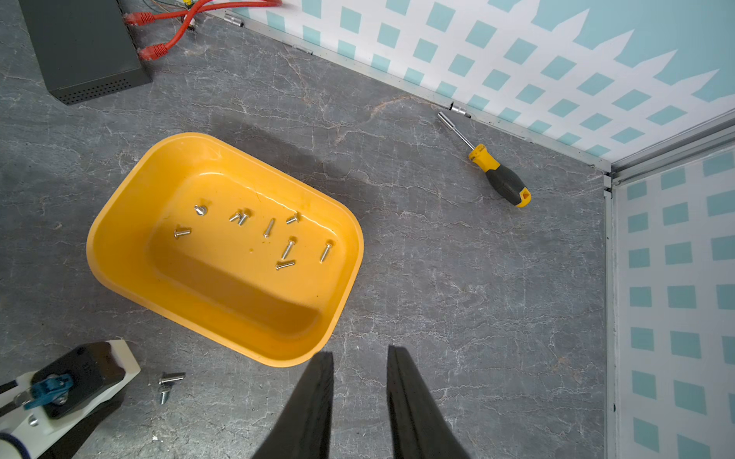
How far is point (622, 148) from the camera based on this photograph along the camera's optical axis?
0.476 m

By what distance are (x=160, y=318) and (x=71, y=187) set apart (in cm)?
18.3

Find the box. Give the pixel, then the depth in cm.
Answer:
(115, 223), 25.6 cm

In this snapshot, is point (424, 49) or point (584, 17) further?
point (424, 49)

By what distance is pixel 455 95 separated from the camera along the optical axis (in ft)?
1.526

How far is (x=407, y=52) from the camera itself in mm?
414

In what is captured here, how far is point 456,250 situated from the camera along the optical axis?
0.382 metres

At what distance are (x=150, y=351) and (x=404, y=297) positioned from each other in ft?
0.980

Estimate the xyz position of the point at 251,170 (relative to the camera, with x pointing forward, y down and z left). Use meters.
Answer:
(0.300, -0.065, 0.136)

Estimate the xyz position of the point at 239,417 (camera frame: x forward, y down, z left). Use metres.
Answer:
(0.284, 0.191, 0.140)

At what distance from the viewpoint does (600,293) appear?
16.37 inches

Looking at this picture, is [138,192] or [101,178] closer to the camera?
[138,192]

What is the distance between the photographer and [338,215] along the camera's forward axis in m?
0.307

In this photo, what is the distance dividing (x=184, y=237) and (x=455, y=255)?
35.7cm

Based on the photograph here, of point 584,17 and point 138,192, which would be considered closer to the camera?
point 138,192

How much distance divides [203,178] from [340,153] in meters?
0.183

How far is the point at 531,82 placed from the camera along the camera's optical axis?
41.2cm

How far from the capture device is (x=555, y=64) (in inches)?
14.93
